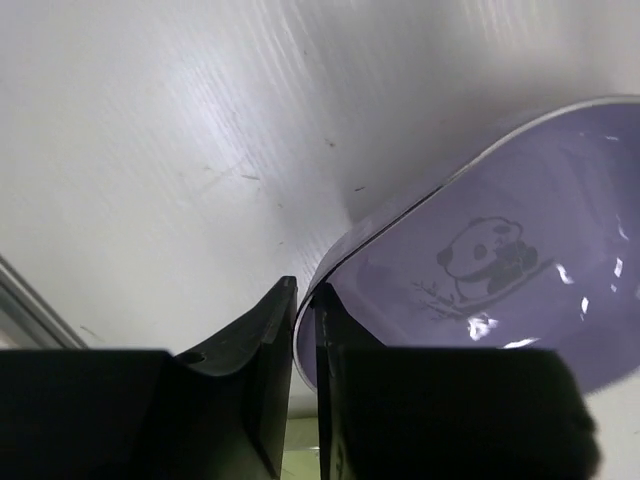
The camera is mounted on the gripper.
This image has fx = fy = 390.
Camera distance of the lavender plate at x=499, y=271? The distance from the camera to the lavender plate at x=499, y=271 is 17.7 cm.
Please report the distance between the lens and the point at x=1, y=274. The camera is separated from the point at x=1, y=274 by 23.4 cm.
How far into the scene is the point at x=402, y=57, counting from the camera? From the lens, the point at x=402, y=57 is about 14.5 cm away.
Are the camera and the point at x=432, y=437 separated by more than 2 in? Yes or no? No
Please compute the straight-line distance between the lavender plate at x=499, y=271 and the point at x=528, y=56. The distance of the lavender plate at x=499, y=271 from the point at x=528, y=56 is about 8.8 cm.
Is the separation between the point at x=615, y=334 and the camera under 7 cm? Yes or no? No
